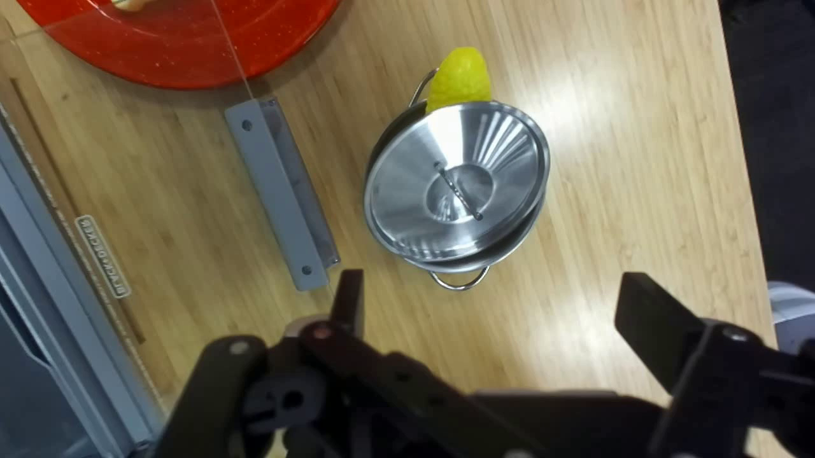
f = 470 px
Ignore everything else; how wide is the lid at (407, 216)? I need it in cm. 12
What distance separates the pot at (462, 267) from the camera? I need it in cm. 32
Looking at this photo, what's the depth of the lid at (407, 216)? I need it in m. 0.30
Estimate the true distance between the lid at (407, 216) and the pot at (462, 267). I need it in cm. 6
